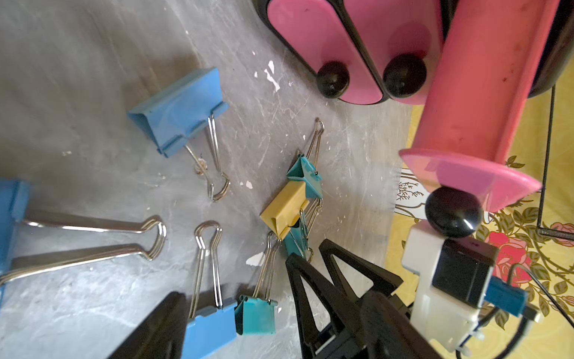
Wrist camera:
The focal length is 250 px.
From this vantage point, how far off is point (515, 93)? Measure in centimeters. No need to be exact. Approx. 9 centimeters.
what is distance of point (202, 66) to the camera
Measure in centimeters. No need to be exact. Approx. 15 centimeters.
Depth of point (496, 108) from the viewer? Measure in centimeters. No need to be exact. Approx. 10 centimeters.
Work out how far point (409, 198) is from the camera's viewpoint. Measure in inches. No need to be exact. Approx. 29 inches.
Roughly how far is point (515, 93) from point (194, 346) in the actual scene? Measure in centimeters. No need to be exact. Approx. 20 centimeters.
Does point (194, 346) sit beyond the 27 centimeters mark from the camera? Nope.
